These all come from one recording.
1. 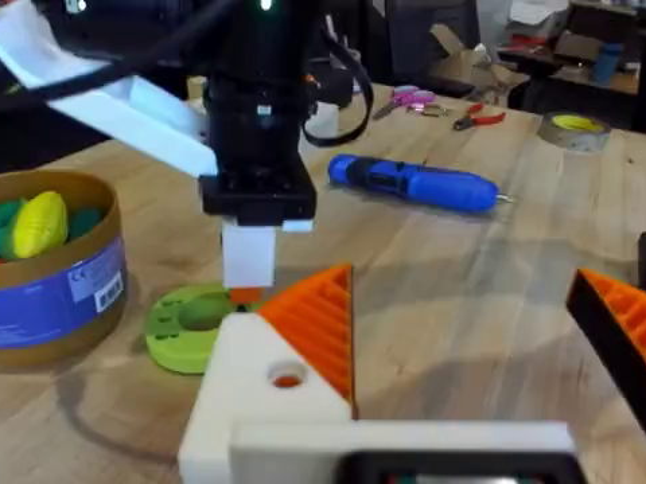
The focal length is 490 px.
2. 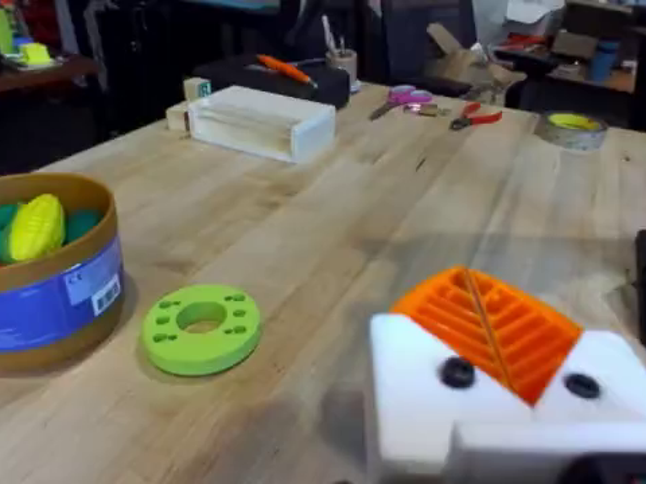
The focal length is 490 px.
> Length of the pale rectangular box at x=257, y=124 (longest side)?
8.4 inches
